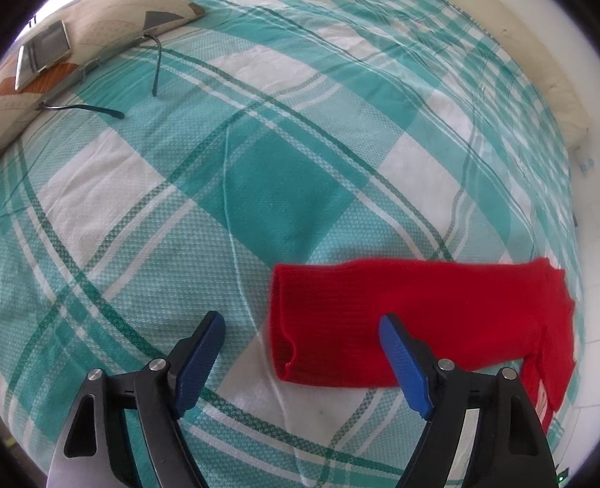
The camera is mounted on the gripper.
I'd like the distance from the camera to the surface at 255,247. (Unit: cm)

13 cm

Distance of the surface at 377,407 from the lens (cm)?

11 cm

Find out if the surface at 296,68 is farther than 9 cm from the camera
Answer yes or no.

yes

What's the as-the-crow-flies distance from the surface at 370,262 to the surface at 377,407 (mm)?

89 mm

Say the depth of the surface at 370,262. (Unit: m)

0.14 m

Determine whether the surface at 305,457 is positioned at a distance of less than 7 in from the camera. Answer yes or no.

yes

